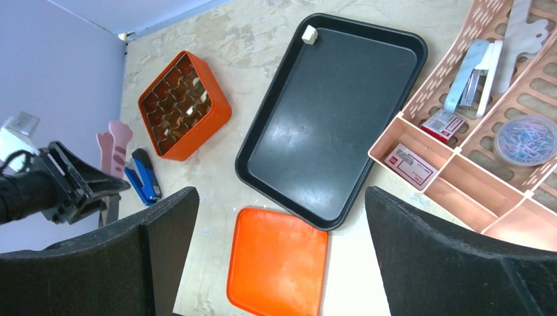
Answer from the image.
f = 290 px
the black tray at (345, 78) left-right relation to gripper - right
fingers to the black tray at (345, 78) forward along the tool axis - 35 centimeters
